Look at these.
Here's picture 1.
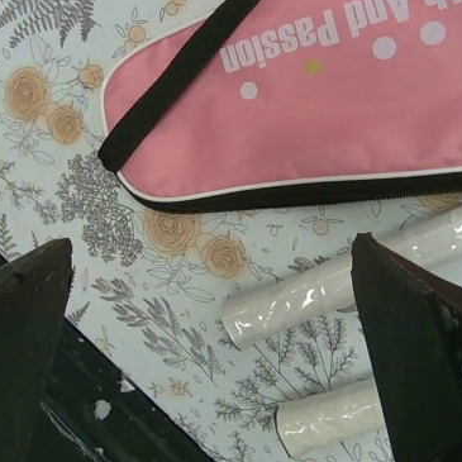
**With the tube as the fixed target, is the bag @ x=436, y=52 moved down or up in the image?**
Down.

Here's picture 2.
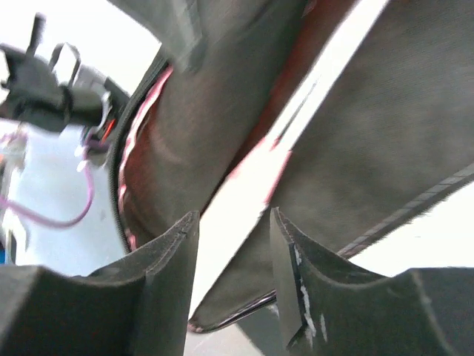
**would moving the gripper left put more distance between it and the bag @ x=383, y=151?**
Yes.

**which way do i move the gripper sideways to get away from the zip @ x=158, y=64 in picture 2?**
Right.

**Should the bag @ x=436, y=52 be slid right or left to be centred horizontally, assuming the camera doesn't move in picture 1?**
Left.

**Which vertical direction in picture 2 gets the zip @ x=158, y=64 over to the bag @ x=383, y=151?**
Down.

